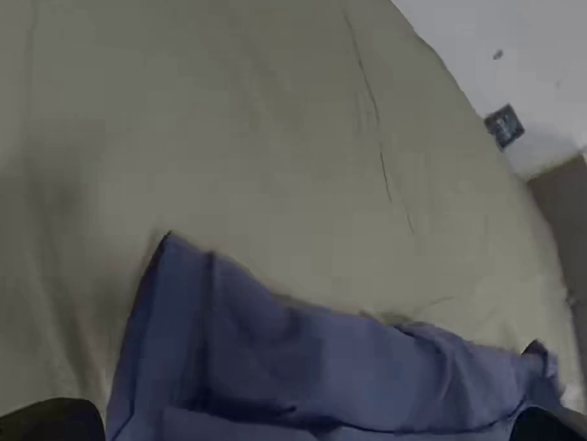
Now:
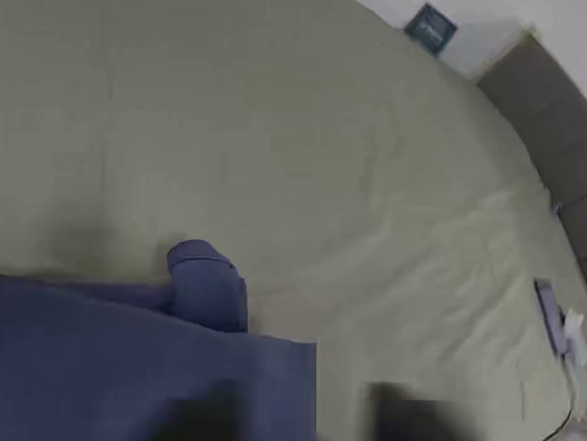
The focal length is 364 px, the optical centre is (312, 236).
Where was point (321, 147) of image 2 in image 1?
[463, 198]
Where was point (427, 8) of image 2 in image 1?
[507, 108]
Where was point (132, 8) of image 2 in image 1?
[359, 34]
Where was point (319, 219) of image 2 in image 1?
[467, 248]
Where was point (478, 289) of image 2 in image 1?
[526, 337]
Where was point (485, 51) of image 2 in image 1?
[540, 157]
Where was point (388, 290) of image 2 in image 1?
[493, 312]
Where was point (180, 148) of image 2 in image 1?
[409, 164]
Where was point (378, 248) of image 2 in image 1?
[488, 282]
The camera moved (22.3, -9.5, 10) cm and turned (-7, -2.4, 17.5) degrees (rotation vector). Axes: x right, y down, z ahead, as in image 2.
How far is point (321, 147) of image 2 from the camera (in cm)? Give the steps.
Match in image 1: (463, 198)
Lens distortion: too large to triangulate
Estimated depth: about 45.1 cm
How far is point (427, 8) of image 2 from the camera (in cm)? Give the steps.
Match in image 1: (507, 108)
Lens distortion: too large to triangulate
Estimated depth: about 104.7 cm
